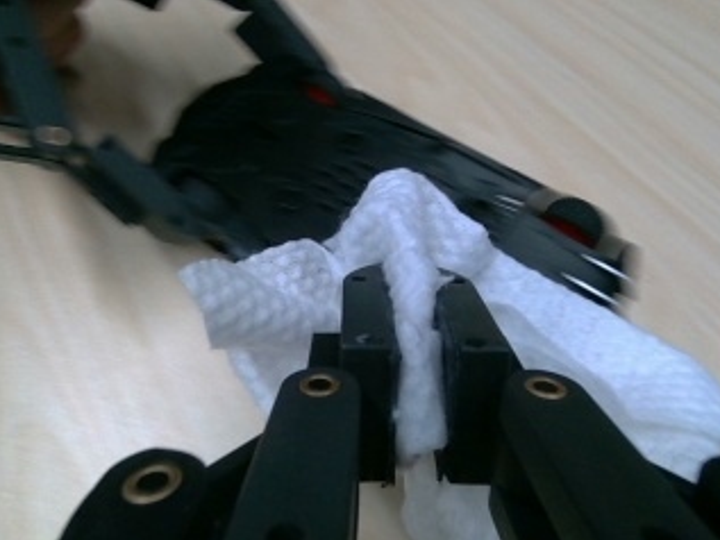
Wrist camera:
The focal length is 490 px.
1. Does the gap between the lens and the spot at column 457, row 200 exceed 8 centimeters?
Yes
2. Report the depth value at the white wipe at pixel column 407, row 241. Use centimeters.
Estimated at 9.7 centimeters.
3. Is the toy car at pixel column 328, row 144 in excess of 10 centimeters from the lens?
Yes
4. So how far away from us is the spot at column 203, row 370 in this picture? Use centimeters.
Depth: 14.4 centimeters.
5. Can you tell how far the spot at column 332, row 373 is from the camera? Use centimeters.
It's 7.1 centimeters away.
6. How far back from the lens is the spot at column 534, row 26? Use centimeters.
It's about 24.5 centimeters away.
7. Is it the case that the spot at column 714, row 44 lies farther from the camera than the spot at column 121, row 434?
Yes
